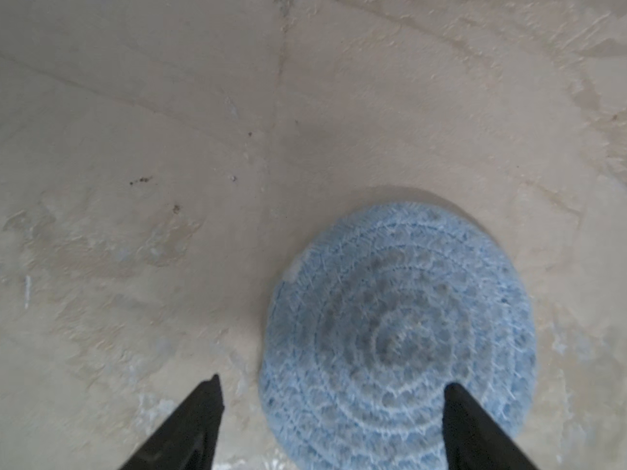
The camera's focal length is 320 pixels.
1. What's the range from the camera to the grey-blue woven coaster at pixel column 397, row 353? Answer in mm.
123 millimeters.
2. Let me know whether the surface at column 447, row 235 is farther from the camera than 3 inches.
Yes.
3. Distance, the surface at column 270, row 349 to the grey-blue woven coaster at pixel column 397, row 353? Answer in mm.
48 millimeters.
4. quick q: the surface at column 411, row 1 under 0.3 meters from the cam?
Yes.
